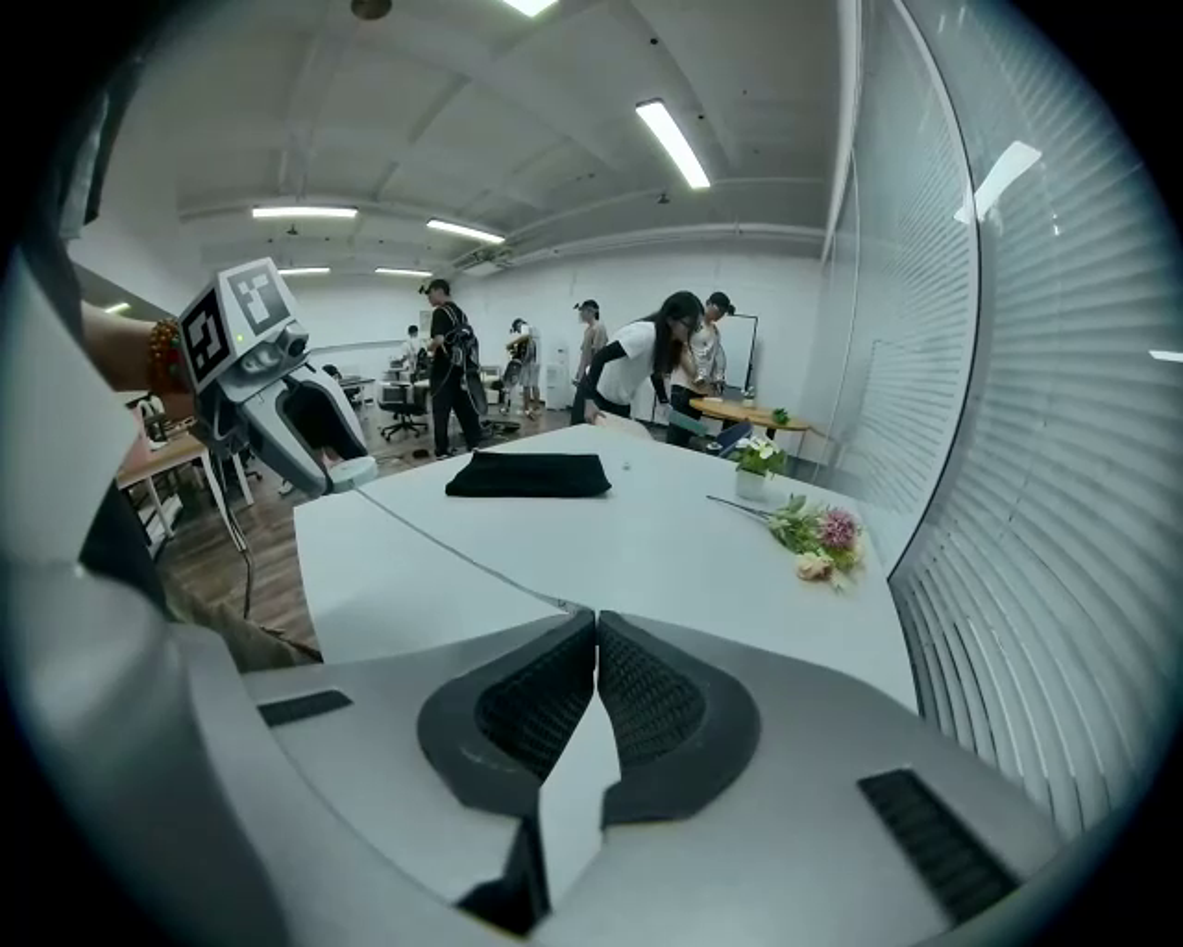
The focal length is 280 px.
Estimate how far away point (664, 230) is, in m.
2.753
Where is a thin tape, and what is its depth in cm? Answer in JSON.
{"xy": [463, 553], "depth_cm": 38.3}
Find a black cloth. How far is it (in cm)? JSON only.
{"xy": [529, 476], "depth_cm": 62.8}
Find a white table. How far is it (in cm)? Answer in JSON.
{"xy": [740, 574], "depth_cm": 38.1}
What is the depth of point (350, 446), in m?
0.217
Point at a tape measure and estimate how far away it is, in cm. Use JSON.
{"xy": [353, 479], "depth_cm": 18.7}
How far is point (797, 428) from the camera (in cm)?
167.8
